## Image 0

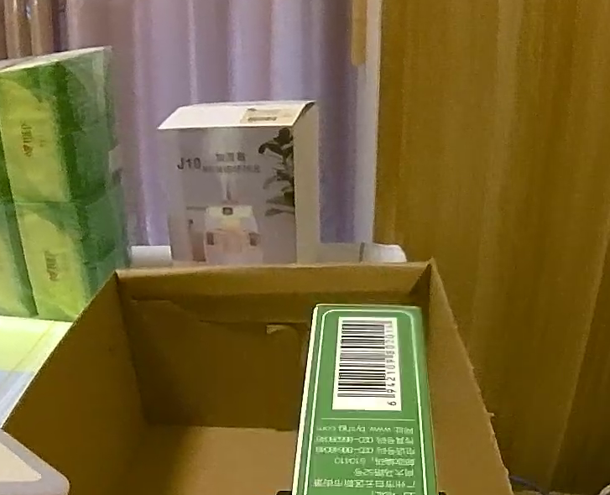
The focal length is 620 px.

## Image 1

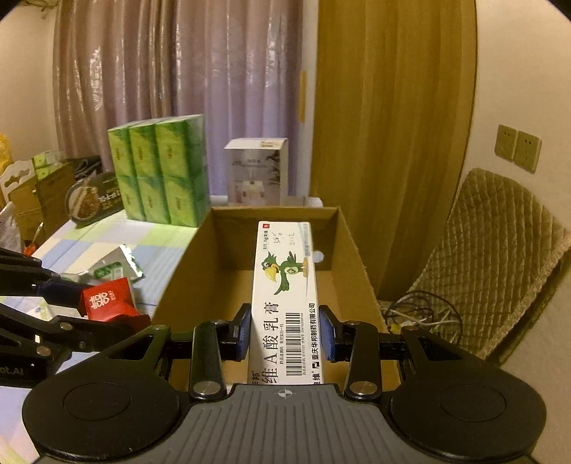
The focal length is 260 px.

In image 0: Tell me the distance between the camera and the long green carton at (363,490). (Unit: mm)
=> 110
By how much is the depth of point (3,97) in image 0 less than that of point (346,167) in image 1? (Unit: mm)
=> 200
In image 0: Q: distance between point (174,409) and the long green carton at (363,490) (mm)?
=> 355
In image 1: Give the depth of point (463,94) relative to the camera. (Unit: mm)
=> 573
